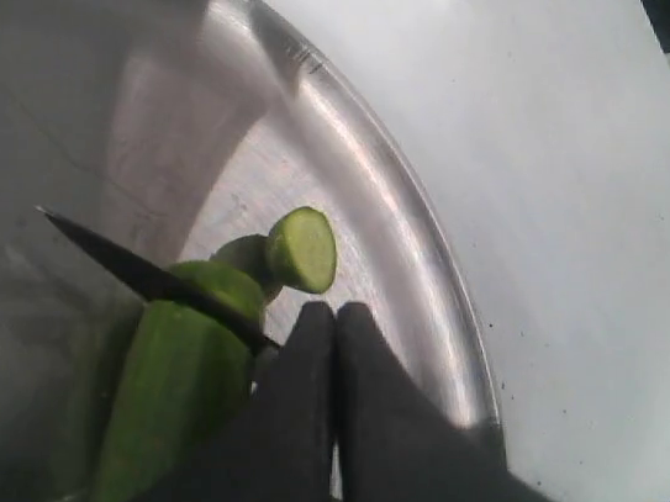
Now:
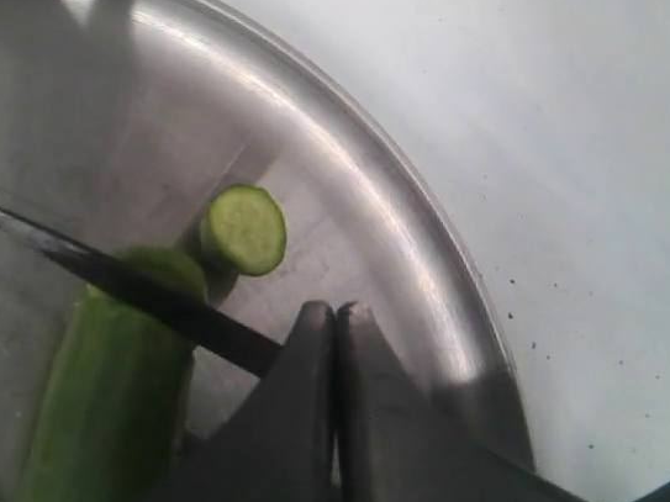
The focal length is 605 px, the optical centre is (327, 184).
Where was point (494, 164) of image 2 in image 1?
[483, 217]
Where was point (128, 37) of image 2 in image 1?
[218, 49]
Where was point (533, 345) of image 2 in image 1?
[503, 386]
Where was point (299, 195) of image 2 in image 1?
[339, 221]
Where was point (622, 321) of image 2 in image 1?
[566, 372]
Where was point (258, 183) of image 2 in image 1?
[308, 204]
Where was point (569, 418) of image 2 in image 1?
[524, 453]
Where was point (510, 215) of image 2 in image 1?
[492, 265]
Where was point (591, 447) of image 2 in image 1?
[537, 481]
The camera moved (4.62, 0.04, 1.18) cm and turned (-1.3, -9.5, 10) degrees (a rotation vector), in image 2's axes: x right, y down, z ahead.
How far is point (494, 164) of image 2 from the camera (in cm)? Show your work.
In image 1: (483, 217)
Lens distortion: small
With the camera's turn undone = (483, 217) rotated by (1.3, 9.5, -10) degrees = (598, 167)
Disparity in x = 598 - 494 = 104 px
Pixels from centre = 598 - 327 = 271 px
Depth = (focal length * move right - pixels from centre * move ahead) / disparity = (605 * 4.62 - 271 * 1.18) / 104 = (2795.1 - 319.78) / 104 = 2475.32 / 104 = 23.8 cm
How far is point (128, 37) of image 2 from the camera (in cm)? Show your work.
In image 1: (218, 49)
Lens distortion: small
With the camera's turn undone = (218, 49) rotated by (1.3, 9.5, -10) degrees = (296, 49)
Disparity in x = 296 - 128 = 168 px
Pixels from centre = 296 - 327 = -31 px
Depth = (focal length * move right - pixels from centre * move ahead) / disparity = (605 * 4.62 - (-31) * 1.18) / 168 = (2795.1 - (-36.58)) / 168 = 2831.68 / 168 = 16.9 cm
